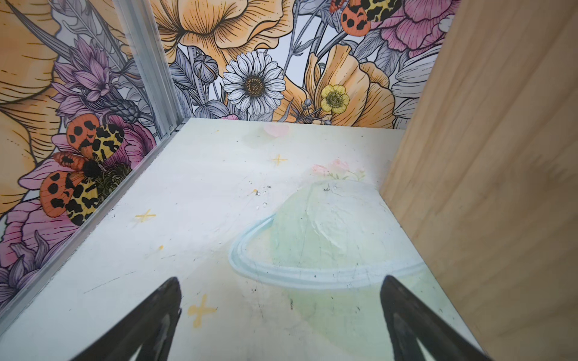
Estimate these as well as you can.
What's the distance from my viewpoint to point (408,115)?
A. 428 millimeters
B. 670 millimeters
A. 428 millimeters
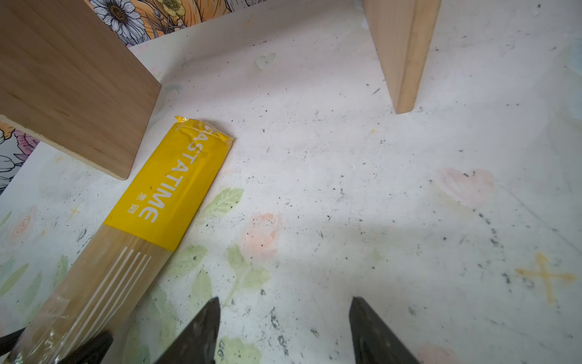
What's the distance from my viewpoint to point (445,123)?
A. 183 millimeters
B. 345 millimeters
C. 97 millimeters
A. 183 millimeters
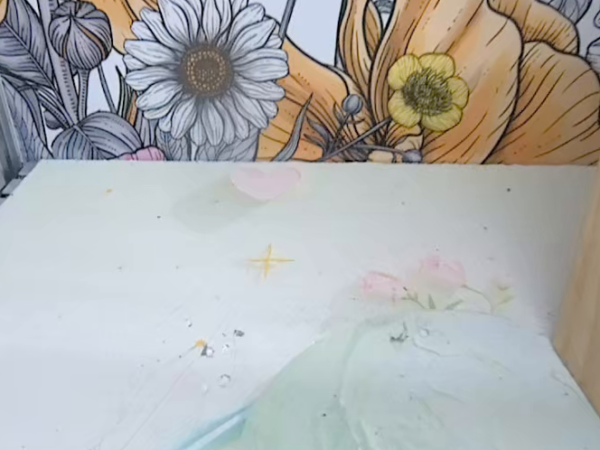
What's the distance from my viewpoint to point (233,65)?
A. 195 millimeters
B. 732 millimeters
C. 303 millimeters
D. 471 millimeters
D. 471 millimeters
